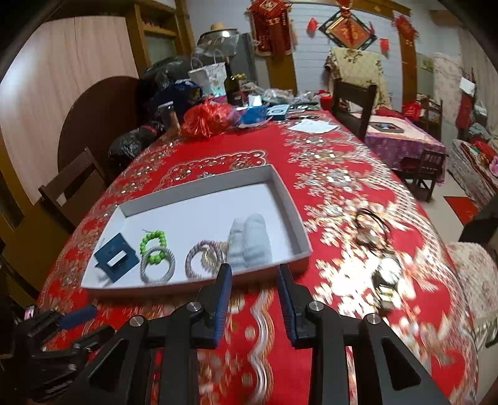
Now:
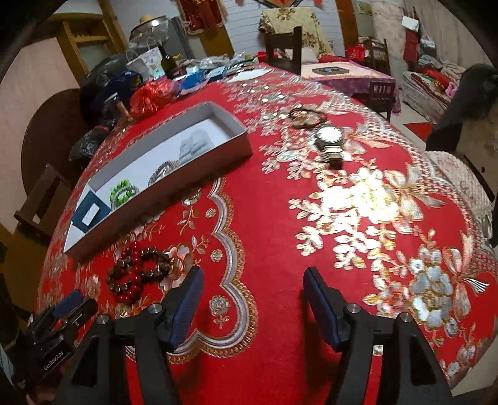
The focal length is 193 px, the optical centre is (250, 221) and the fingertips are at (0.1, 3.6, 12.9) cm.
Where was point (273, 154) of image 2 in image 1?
[330, 280]
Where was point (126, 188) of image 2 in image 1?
[160, 247]
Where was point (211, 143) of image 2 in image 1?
[269, 253]
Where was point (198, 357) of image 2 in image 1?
out of view
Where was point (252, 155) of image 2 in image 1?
[307, 270]
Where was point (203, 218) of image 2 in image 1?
[241, 335]
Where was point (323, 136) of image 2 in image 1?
[383, 271]
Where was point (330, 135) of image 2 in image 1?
[389, 272]
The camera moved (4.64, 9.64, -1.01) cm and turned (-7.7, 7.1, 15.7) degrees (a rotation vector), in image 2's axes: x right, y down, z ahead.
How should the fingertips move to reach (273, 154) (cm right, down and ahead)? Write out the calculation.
Match in image 1: (330, 280)
Lens distortion: too large to triangulate
Depth ≈ 22.4 cm
Right of the camera ≈ 2.8 cm
Down from the camera ≈ -8.1 cm
From the fingertips = (right, down, depth) − fingertips = (2.8, -8.1, 22.4) − (0.1, 3.6, 12.9) = (2.7, -11.7, 9.5) cm
Would the fingertips close on that exact spot? no
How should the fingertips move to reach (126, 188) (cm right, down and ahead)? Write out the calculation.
Match in image 1: (160, 247)
Lens distortion: too large to triangulate
Depth ≈ 25.5 cm
Right of the camera ≈ -19.6 cm
Down from the camera ≈ -5.2 cm
From the fingertips = (right, down, depth) − fingertips = (-19.6, -5.2, 25.5) − (0.1, 3.6, 12.9) = (-19.7, -8.8, 12.6) cm
Would the fingertips close on that exact spot? no
